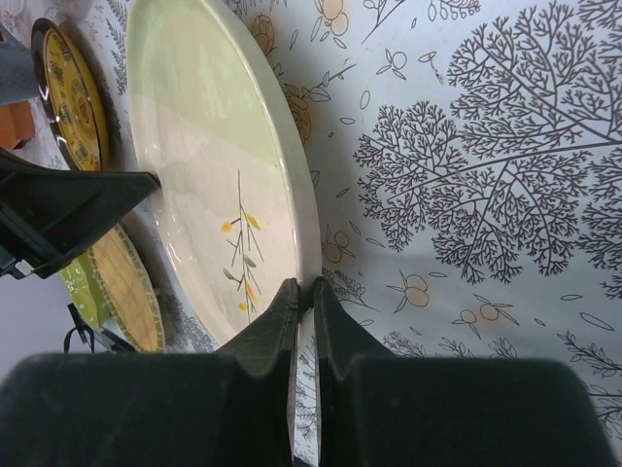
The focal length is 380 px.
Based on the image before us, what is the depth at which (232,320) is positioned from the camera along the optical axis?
265mm

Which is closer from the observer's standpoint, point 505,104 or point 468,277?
point 505,104

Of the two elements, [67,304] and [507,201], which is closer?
[507,201]

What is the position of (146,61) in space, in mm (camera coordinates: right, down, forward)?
(-102, -108, 233)

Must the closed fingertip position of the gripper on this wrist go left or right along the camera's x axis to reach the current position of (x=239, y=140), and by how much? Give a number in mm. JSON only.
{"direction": "left", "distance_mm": 34}

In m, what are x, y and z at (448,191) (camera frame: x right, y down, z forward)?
(0.049, -0.017, 0.137)

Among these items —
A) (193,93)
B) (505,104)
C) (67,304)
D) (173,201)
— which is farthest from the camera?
(67,304)

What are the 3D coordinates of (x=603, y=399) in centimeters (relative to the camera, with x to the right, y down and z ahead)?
(9.5, 5.2, 12.3)

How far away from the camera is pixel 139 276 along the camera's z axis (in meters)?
0.340

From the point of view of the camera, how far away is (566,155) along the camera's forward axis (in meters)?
0.108

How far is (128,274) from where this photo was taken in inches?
16.61

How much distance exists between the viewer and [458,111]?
12.5cm

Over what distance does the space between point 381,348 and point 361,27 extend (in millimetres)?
116

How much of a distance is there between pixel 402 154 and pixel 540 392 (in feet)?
0.400

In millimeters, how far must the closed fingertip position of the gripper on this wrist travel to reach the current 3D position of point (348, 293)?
48

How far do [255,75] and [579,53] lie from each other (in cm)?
9.7

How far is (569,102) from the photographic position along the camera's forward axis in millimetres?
103

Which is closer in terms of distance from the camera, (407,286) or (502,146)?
(502,146)

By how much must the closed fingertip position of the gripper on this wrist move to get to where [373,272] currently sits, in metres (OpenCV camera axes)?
(0.030, -0.003, 0.026)

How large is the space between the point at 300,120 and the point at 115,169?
0.263 meters

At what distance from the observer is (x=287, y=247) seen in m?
0.182

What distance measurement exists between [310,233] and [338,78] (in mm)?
65

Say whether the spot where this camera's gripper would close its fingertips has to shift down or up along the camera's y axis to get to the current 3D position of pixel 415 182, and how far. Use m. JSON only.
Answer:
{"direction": "up", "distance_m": 0.040}

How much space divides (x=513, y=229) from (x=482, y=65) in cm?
5.3

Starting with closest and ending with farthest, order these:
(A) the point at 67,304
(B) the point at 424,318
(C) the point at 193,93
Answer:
(B) the point at 424,318, (C) the point at 193,93, (A) the point at 67,304

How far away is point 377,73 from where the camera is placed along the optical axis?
141mm

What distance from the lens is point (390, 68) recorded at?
0.137 metres
